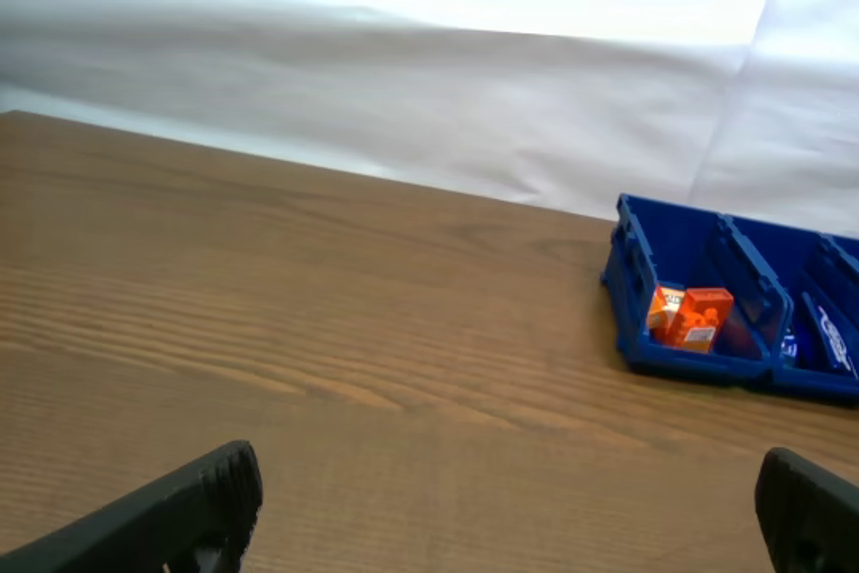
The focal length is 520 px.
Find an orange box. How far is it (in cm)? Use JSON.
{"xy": [702, 317], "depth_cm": 38.0}
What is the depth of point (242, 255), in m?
0.432
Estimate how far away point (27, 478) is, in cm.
24.5
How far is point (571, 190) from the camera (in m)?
0.598
